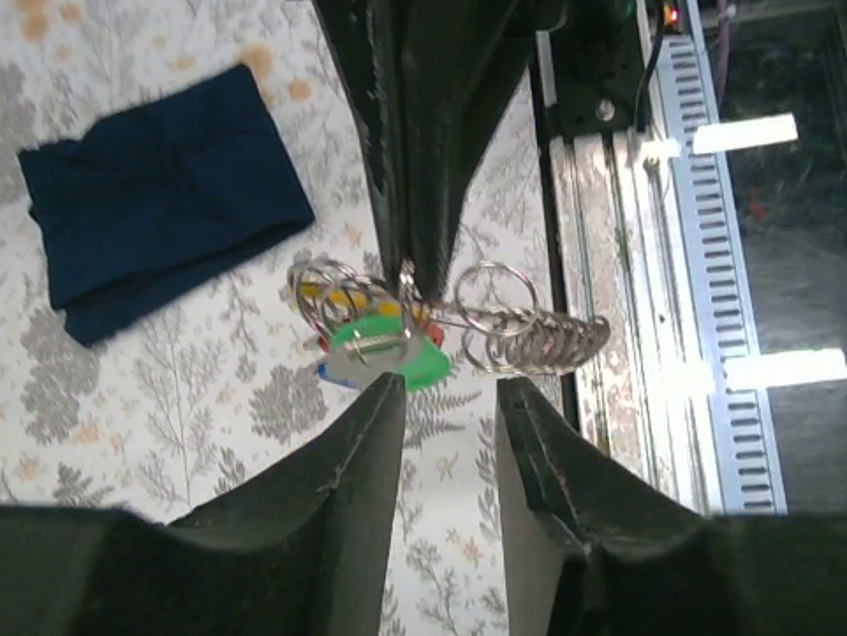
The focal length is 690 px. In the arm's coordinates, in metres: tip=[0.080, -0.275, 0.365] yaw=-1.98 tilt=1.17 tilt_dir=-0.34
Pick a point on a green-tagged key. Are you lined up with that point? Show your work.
Green-tagged key: pixel (412, 356)
Going straight down, the gripper lands at: (527, 468)
Offset right in the image: about -0.012 m
Offset up in the image: about 0.012 m
Image right, in the arm's axes = (cos(yaw), sin(yaw)) = (cos(-1.98), sin(-1.98)) = (-0.398, -0.917)
Image up, in the arm's axes = (-sin(yaw), cos(yaw)) = (0.917, -0.398)
Move = offset right * image right + offset up * image up = -0.012 * (-0.398, -0.917) + 0.012 * (0.917, -0.398) = (0.016, 0.006) m
Goal = tip + move = (0.080, -0.275) + (0.016, 0.006) = (0.096, -0.269) m
Distance to move = sqrt(0.016^2 + 0.006^2) = 0.017 m
Lined up (within 0.02 m)? 0.017 < 0.02, so yes
